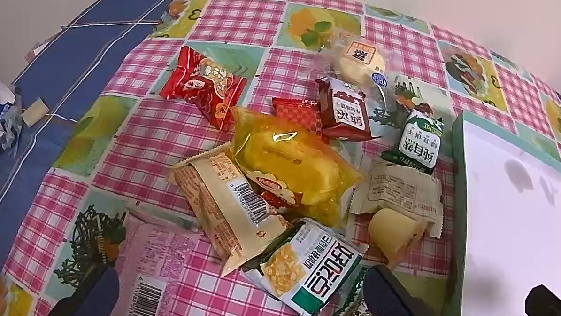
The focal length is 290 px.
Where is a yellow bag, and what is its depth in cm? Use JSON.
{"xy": [288, 157], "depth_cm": 19.6}
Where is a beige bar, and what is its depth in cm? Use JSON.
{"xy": [227, 209], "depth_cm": 19.8}
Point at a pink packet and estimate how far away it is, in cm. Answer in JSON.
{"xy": [152, 280], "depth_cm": 18.1}
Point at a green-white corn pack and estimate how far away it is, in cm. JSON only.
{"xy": [311, 270], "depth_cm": 18.4}
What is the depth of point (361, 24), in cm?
35.1
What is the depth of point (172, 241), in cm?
19.8
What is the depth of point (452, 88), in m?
0.291
